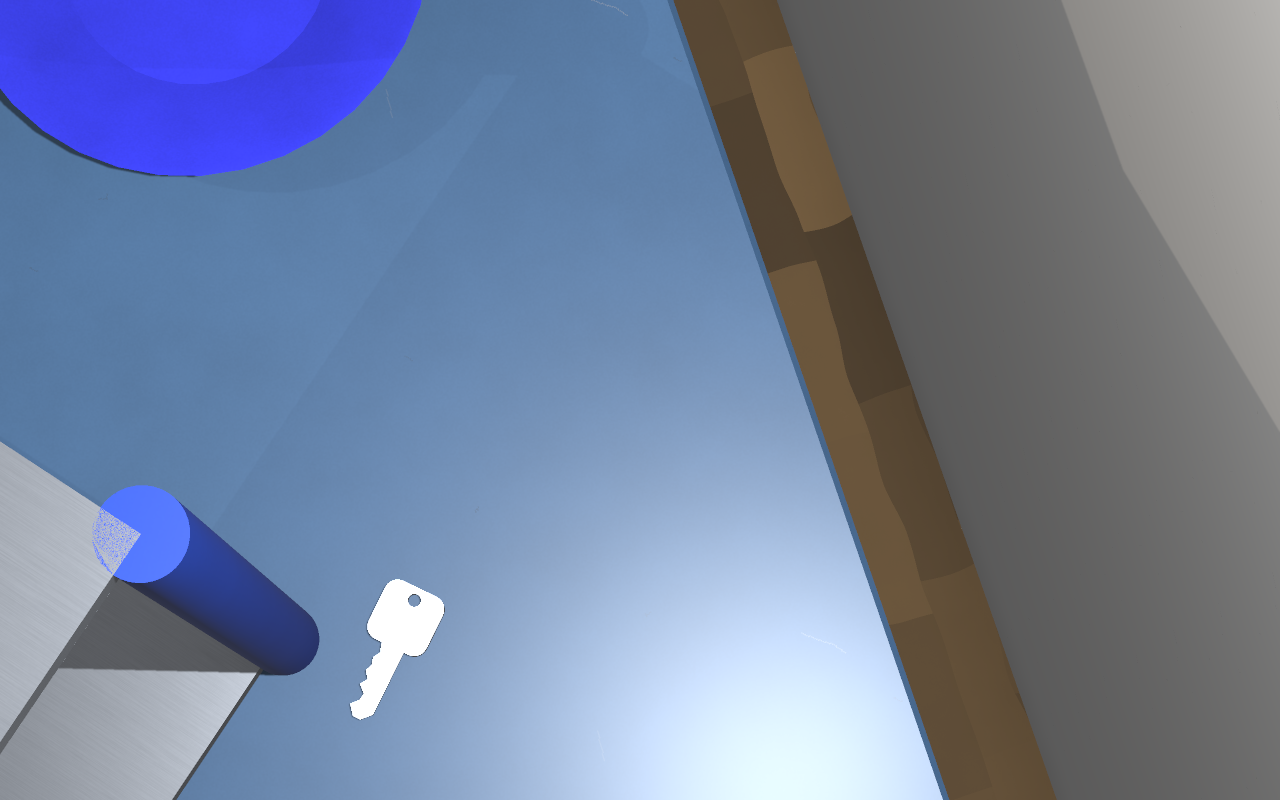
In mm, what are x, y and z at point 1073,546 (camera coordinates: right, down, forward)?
(197, 67, 1527)

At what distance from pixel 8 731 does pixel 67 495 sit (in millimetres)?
54

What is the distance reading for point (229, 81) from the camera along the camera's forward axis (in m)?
1.047

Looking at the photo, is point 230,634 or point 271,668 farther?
point 271,668

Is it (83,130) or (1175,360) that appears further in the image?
(1175,360)

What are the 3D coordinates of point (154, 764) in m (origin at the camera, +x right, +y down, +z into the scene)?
(-0.146, 0.110, 1.011)

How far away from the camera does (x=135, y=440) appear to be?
1034 mm

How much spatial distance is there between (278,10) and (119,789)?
246 millimetres

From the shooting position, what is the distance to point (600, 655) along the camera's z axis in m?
1.023

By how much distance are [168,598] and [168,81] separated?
30.4 centimetres

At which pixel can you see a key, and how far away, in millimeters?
[396,638], 1021 millimeters

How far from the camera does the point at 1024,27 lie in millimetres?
1239

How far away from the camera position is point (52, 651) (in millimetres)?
745

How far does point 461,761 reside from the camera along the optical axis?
101.8 centimetres

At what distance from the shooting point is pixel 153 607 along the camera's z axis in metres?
1.018

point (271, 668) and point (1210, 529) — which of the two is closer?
point (271, 668)

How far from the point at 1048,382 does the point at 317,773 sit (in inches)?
20.59

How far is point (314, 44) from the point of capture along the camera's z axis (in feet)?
3.429
